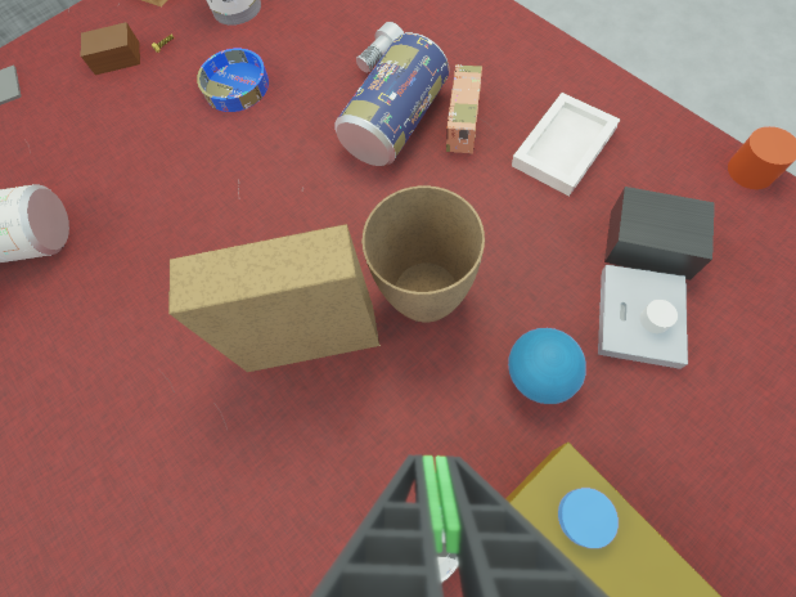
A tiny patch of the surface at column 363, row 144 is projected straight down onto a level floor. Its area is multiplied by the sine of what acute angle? 0°
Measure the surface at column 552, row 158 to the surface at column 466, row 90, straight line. 4.2 in
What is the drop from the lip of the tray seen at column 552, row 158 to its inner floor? 0.3 in
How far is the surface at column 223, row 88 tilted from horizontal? 0°
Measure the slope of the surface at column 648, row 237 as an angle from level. 0°
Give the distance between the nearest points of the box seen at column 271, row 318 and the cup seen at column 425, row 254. 0.2 in
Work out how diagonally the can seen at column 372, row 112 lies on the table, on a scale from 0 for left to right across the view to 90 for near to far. 61°
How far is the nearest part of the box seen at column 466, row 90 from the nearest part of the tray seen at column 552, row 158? 1.6 in
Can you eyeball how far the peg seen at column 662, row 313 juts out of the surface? 0.6 in
